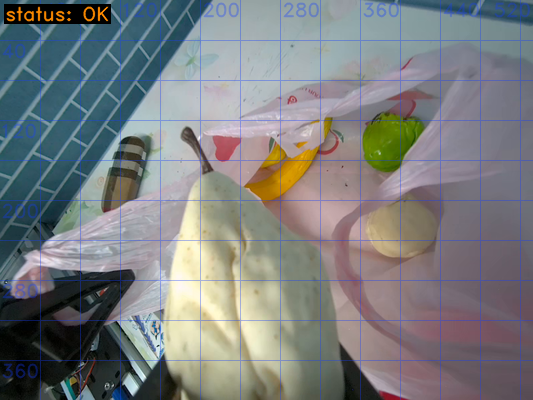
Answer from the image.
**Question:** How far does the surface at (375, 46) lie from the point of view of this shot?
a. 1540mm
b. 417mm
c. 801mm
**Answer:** b. 417mm

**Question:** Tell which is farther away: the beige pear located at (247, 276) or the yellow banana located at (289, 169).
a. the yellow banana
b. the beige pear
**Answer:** a. the yellow banana

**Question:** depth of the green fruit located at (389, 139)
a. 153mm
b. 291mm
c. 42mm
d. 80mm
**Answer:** b. 291mm

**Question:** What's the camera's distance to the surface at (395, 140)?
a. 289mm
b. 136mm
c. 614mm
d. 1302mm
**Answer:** a. 289mm

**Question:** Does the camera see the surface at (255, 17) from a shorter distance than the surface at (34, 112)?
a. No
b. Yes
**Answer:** a. No

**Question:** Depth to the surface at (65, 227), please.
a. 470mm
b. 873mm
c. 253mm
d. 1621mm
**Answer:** a. 470mm

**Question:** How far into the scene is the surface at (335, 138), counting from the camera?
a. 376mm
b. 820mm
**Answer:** a. 376mm

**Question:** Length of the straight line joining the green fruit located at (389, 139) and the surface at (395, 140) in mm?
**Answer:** 6mm.

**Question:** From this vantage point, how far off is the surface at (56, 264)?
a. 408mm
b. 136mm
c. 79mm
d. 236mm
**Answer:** b. 136mm

